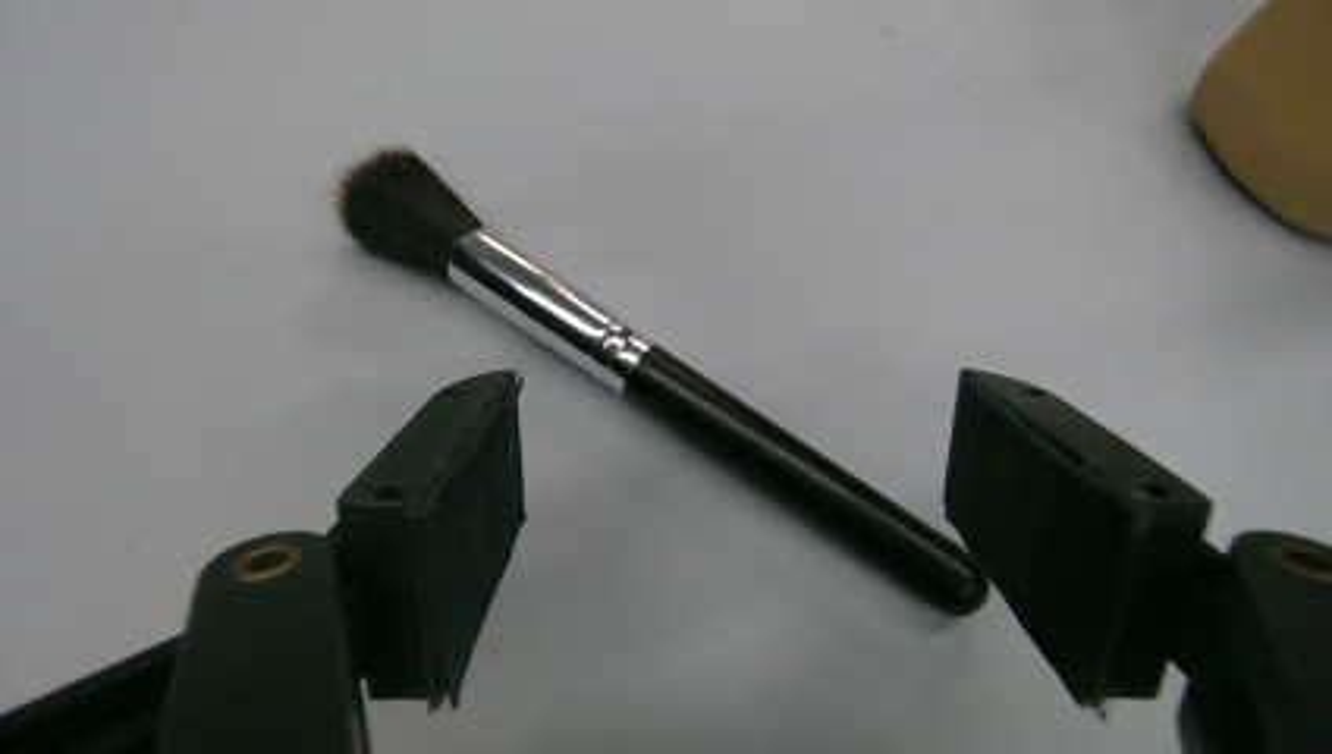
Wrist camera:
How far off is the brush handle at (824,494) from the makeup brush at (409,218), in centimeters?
10.1 centimeters

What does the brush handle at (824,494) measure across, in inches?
I'd say 0.4 inches.

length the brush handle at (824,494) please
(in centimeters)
That's around 7.4 centimeters.

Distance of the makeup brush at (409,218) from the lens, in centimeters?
About 14.2 centimeters.

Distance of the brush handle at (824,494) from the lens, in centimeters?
Estimated at 12.4 centimeters.

